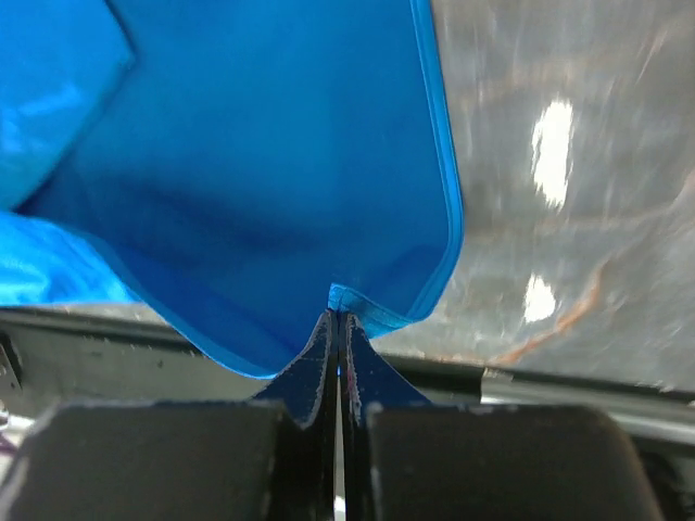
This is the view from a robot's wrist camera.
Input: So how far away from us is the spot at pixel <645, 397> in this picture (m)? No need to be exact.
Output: approx. 0.22 m
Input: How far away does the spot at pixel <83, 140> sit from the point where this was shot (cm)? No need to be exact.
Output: approx. 29 cm
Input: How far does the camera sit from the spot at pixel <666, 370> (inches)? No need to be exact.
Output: approx. 8 in
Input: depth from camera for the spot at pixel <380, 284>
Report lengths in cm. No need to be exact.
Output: approx. 24 cm
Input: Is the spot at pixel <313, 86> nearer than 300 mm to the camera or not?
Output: yes
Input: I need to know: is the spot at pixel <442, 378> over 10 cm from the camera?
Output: yes
